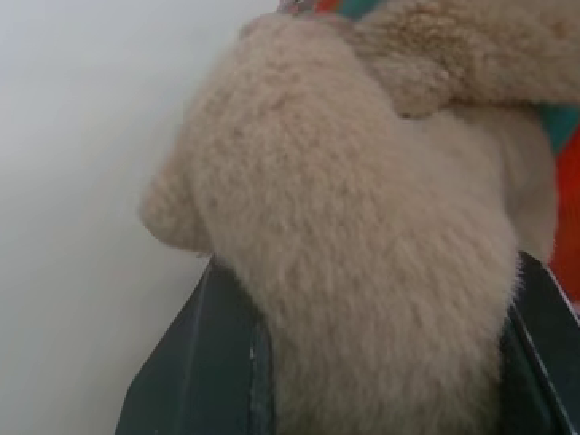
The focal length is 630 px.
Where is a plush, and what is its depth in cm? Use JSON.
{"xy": [360, 164], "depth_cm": 7.2}
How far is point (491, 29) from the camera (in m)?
0.087
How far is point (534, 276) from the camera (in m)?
0.074
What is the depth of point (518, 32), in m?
0.087
